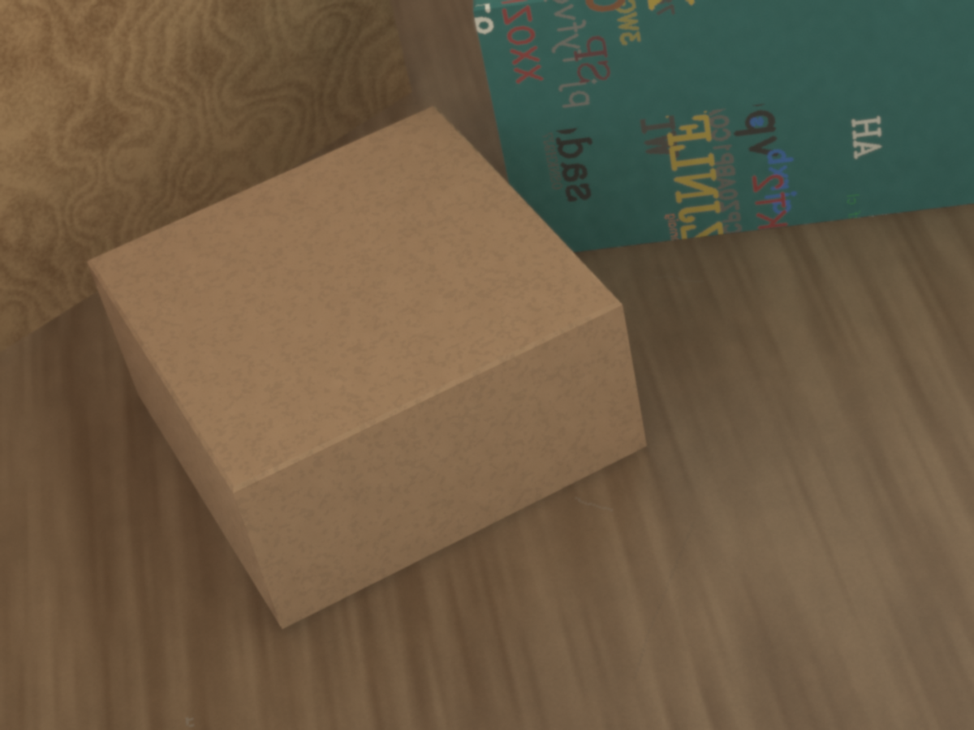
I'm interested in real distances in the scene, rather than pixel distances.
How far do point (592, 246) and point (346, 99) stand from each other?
91 mm

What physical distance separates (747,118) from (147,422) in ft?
0.522

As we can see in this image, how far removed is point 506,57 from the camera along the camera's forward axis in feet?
1.639

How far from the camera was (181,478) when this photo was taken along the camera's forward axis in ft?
1.657

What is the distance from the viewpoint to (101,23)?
0.525 m

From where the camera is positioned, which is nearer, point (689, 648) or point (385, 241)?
point (689, 648)

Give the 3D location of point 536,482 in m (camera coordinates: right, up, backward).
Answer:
(0.011, -0.026, -0.476)

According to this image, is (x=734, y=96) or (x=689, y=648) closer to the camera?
(x=689, y=648)

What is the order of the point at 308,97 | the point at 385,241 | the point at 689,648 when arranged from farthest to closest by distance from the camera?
the point at 308,97 → the point at 385,241 → the point at 689,648

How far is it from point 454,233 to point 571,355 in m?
0.044

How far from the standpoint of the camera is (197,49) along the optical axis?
0.547 m

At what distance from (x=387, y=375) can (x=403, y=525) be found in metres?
0.034

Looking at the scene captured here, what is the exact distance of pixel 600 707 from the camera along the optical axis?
0.436 metres

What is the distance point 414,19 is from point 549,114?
0.129 meters

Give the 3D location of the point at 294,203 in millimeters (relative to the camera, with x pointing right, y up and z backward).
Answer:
(-44, 37, -501)

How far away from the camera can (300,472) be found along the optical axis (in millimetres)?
442

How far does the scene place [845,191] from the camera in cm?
52.5

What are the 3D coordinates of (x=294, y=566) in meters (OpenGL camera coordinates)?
(-0.040, -0.042, -0.456)

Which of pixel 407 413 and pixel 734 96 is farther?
pixel 734 96

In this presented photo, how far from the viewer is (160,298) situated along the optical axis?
19.05 inches

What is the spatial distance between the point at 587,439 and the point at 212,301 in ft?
0.288

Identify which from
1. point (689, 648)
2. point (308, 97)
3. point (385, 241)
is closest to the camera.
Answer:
point (689, 648)

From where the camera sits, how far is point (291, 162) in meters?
0.585
